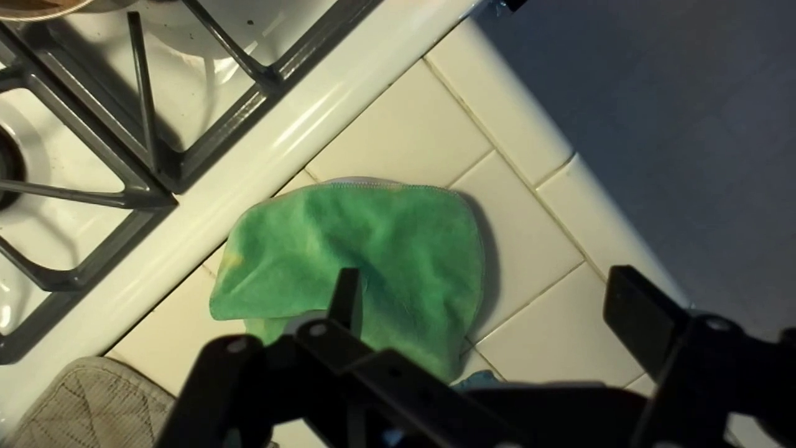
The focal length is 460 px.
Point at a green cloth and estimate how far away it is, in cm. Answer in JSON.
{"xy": [390, 229], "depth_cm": 30.4}
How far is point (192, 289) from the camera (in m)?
0.37
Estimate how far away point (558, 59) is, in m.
1.21
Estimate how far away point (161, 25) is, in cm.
33.9
